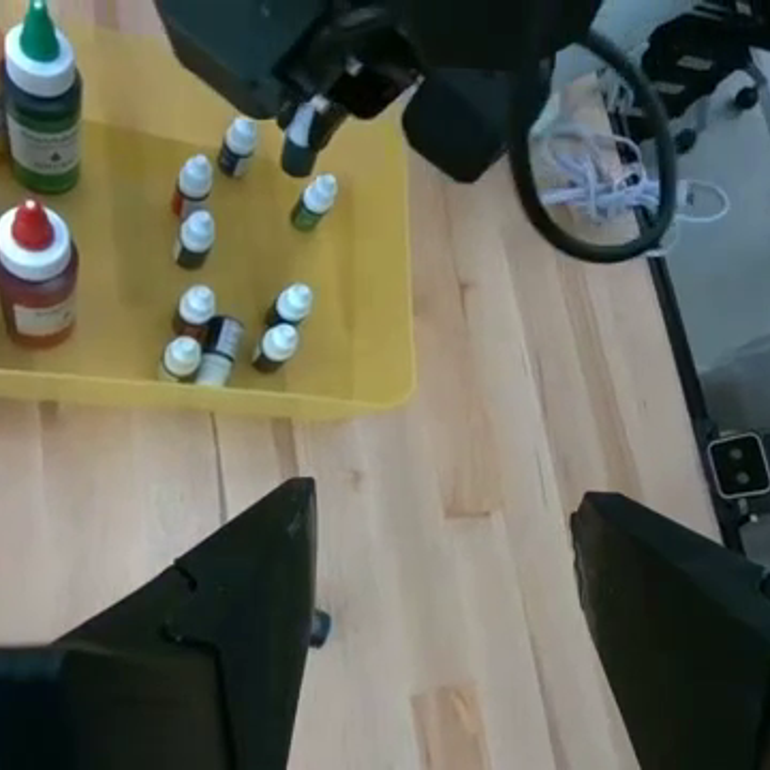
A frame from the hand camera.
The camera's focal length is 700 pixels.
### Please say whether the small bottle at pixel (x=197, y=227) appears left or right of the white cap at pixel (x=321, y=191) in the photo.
Left

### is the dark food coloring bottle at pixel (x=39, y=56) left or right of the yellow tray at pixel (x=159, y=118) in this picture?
Left

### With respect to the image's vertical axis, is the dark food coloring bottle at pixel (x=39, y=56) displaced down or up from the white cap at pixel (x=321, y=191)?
Up

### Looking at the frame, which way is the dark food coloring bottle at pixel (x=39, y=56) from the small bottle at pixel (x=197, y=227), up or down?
Up

